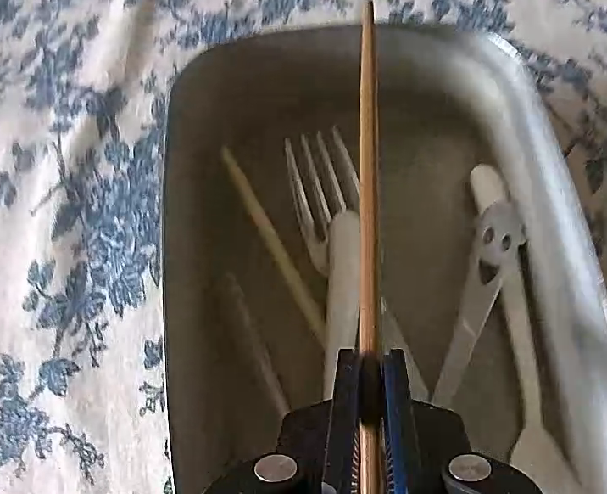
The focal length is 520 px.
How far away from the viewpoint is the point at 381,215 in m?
0.198

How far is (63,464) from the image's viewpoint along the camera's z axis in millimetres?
169

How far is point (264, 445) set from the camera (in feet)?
0.551

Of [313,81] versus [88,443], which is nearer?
[88,443]

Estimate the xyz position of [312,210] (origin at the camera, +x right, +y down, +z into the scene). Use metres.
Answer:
(0.003, -0.014, 0.199)

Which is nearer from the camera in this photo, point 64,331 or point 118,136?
point 64,331

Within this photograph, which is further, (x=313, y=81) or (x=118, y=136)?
(x=118, y=136)

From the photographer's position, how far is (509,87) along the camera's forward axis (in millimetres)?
171

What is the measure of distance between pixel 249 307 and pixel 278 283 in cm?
1.4

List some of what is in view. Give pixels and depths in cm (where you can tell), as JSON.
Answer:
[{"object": "metal tray", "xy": [195, 186], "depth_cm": 18.0}, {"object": "brown chopstick", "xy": [369, 186]}, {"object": "white fork", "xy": [326, 194], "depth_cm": 20.1}, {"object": "pale chopstick", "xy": [271, 237], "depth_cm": 19.4}]

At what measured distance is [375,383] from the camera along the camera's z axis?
0.378 ft

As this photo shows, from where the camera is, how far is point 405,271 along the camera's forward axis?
0.623 feet

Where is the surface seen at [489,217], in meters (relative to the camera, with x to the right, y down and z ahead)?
(0.069, -0.011, 0.185)

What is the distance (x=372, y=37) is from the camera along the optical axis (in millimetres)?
163

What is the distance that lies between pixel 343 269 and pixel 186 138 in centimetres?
7.0

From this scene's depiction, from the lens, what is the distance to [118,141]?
225mm

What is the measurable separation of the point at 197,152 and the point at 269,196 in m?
0.035

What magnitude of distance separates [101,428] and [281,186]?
11.6 centimetres
